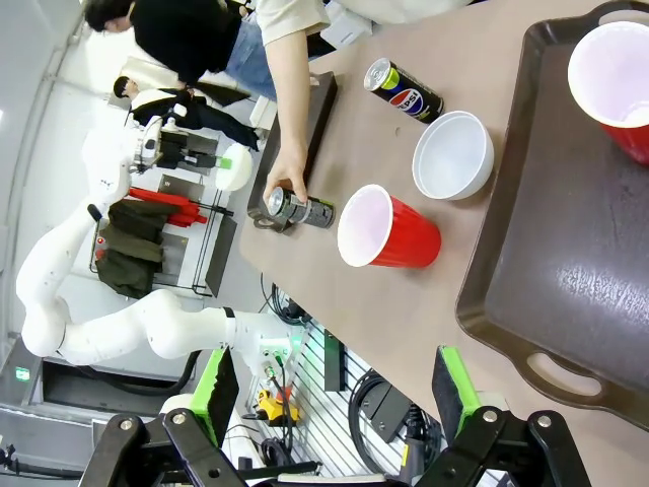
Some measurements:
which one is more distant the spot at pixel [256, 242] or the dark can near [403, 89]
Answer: spot at pixel [256, 242]
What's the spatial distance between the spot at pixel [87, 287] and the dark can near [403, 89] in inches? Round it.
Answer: 177
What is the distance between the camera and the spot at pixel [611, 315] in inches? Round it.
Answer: 10
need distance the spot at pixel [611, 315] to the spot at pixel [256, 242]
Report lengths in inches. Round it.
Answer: 34
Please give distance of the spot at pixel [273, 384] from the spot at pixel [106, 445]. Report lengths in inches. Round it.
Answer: 38
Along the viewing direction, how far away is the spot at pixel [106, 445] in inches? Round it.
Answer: 3
